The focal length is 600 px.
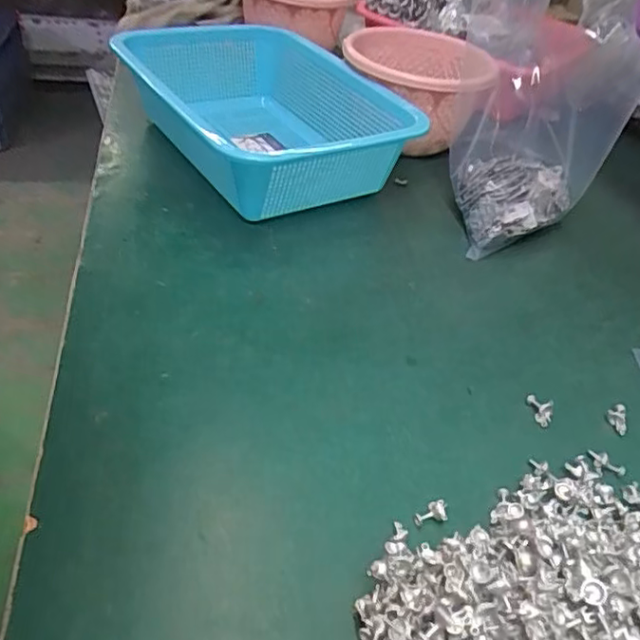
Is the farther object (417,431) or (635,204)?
(635,204)

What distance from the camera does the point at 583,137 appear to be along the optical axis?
1.611ft

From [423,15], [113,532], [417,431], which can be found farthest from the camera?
[423,15]

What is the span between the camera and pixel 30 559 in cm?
26.1

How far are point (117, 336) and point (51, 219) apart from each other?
1190 mm

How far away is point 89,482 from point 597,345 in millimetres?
337

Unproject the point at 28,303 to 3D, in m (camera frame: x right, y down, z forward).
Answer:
(-0.616, -0.035, 1.266)

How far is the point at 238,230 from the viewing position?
0.452 metres

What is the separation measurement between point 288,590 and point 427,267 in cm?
26.5

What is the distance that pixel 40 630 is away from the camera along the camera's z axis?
0.787 ft

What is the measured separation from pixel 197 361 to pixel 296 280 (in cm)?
10.0

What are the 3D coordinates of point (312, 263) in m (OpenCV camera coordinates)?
(-0.005, -0.041, 0.437)

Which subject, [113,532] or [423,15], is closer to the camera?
[113,532]

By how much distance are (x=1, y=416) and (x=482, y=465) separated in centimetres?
102.2

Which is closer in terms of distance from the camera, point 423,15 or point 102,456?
point 102,456

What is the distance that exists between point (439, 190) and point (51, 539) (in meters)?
0.414

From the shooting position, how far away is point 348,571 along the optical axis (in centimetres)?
27.4

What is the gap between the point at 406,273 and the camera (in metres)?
0.444

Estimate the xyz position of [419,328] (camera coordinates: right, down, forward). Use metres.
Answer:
(0.067, 0.005, 0.405)

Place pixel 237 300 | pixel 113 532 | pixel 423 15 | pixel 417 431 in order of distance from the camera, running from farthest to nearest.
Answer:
pixel 423 15, pixel 237 300, pixel 417 431, pixel 113 532

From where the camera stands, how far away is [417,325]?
0.406 meters

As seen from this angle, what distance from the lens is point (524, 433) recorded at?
1.142 feet

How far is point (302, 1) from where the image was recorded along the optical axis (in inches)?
22.69
